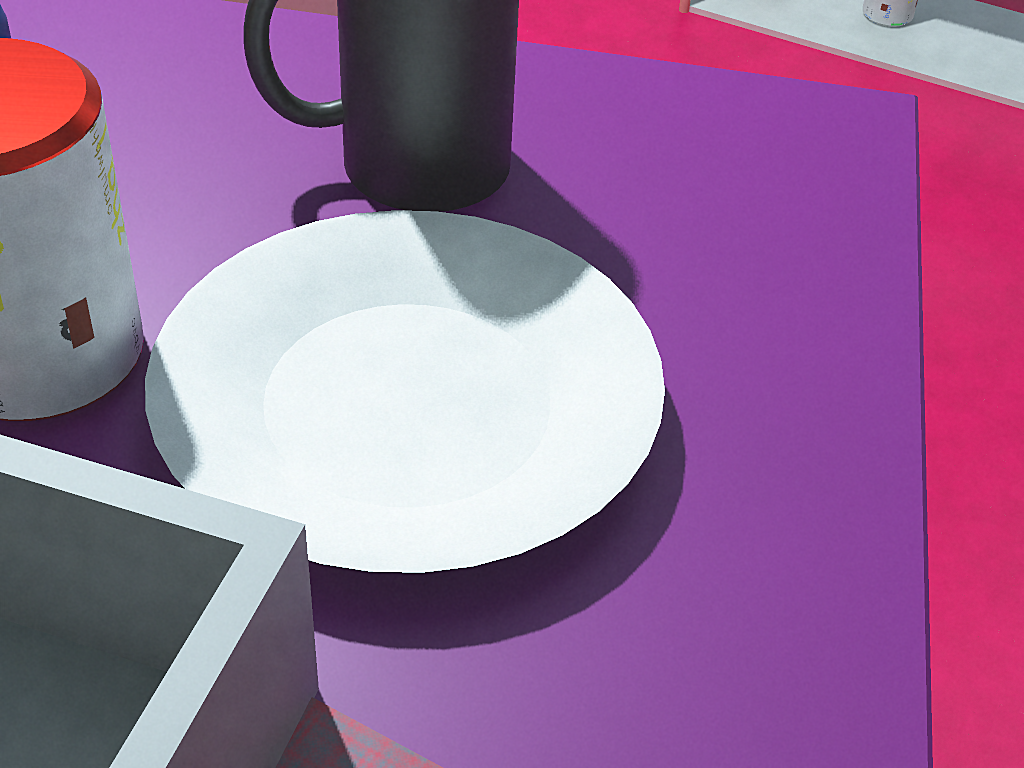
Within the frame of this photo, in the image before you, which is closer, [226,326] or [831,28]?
[226,326]

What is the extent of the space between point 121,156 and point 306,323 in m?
0.137

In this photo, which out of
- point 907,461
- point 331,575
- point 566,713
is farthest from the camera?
point 907,461

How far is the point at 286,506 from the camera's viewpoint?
1.555 feet

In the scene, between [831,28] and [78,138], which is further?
[831,28]

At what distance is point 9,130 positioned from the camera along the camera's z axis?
0.446 metres

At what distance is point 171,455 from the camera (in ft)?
1.569

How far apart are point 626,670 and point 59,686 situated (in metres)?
0.167

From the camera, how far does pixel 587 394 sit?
0.519 metres

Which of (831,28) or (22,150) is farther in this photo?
(831,28)

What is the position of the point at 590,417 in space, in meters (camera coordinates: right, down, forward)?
(0.027, 0.011, 0.510)

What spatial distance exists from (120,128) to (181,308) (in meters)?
0.144

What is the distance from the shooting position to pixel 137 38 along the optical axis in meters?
0.687

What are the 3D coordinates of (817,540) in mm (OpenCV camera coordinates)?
(100, 51, 489)

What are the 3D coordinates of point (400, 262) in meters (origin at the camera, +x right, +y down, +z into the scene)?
(-0.042, -0.046, 0.563)

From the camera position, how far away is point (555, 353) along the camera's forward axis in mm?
537

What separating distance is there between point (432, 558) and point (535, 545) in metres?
0.032

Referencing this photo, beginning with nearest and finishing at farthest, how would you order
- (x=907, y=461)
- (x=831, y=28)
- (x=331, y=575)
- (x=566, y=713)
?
(x=566, y=713) < (x=331, y=575) < (x=907, y=461) < (x=831, y=28)

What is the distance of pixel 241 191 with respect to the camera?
60.8 centimetres

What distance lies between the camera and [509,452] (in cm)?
50.6

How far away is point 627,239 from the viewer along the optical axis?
0.597 m

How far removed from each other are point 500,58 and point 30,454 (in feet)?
0.838

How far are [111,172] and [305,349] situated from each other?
97mm
